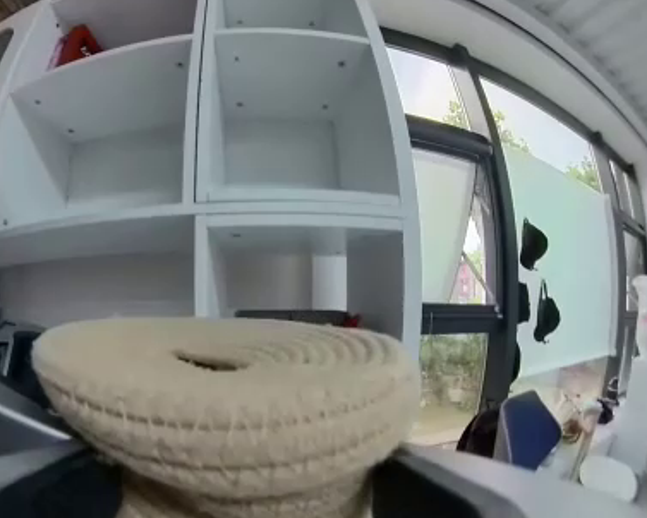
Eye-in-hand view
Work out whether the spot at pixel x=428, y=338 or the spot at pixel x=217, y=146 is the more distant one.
The spot at pixel x=428, y=338.

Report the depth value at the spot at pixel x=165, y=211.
29.6 cm.

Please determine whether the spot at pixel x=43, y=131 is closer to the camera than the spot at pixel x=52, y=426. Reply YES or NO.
NO.

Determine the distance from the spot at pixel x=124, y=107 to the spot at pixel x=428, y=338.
136.0 cm.

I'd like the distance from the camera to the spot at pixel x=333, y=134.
63.9 cm.

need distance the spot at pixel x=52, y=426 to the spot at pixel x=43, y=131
70.3 cm.

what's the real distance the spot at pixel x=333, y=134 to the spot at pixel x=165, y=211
47.5 cm.

